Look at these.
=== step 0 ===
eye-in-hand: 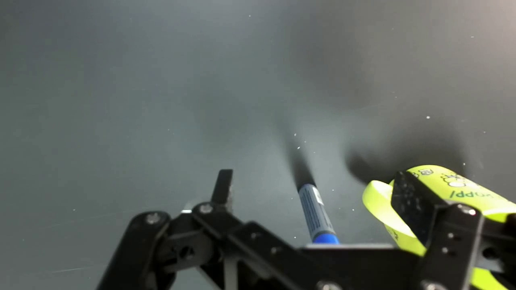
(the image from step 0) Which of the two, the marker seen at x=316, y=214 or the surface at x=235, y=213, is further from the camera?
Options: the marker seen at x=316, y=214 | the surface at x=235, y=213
the surface at x=235, y=213
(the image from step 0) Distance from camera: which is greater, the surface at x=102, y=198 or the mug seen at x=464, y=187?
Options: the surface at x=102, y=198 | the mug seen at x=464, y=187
the surface at x=102, y=198
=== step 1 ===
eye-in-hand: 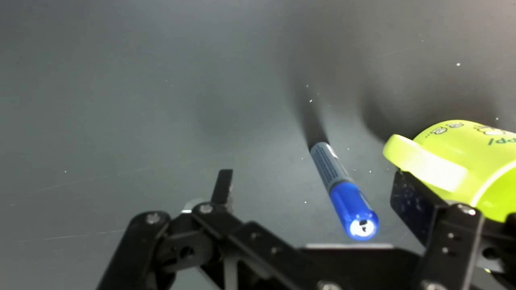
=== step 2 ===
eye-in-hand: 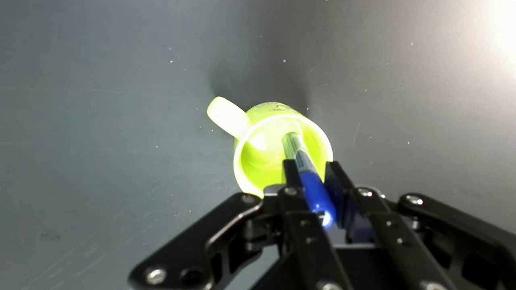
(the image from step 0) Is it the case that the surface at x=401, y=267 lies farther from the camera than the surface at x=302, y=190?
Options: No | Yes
No
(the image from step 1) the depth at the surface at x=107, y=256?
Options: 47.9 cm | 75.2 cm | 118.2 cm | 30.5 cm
30.5 cm
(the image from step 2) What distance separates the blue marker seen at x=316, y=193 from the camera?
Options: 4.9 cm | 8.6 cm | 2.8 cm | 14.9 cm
14.9 cm
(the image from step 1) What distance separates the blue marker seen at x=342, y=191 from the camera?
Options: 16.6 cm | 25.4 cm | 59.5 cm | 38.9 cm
16.6 cm
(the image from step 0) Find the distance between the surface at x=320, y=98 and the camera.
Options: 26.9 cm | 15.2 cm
26.9 cm
